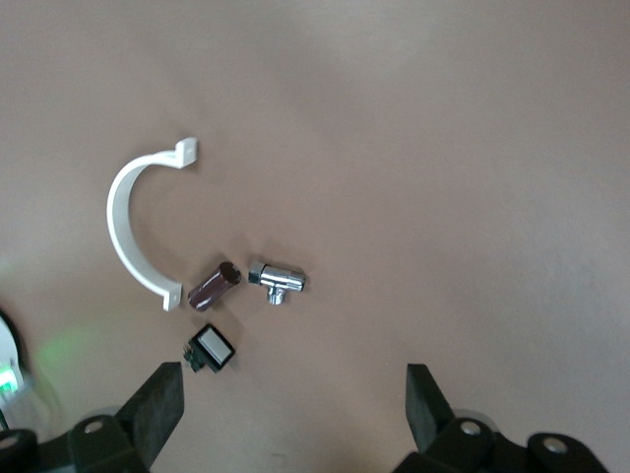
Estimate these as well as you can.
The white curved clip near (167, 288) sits 0.322 metres from the gripper's fingertips.
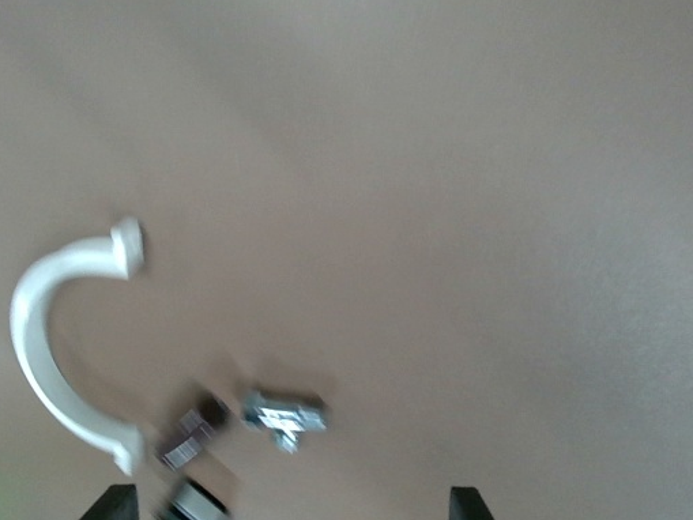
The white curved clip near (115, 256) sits 0.244 metres from the gripper's fingertips.
